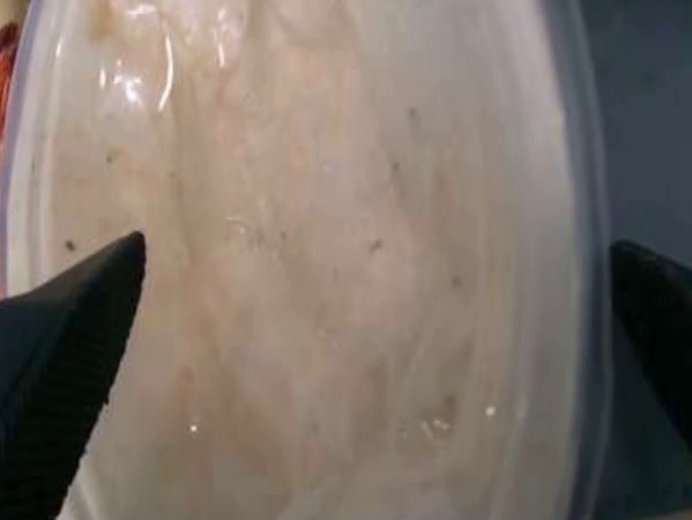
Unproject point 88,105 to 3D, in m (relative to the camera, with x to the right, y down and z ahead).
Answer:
(-0.084, -0.038, 0.178)

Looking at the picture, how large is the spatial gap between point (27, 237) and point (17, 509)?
4.54 inches

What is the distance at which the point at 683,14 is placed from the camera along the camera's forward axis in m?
0.132

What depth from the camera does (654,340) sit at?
0.352 ft

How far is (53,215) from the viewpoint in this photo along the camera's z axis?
17.0 cm

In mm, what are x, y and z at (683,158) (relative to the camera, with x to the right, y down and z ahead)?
(75, -17, 126)

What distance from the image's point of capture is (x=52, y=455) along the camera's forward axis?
0.279 feet

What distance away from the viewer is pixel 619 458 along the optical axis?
4.97 inches

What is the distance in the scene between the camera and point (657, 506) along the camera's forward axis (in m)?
0.121

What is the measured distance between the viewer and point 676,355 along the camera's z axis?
102 millimetres

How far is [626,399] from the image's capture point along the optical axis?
0.127 metres

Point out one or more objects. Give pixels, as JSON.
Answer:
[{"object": "bowl", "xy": [313, 193]}]

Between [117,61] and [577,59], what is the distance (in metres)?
0.140
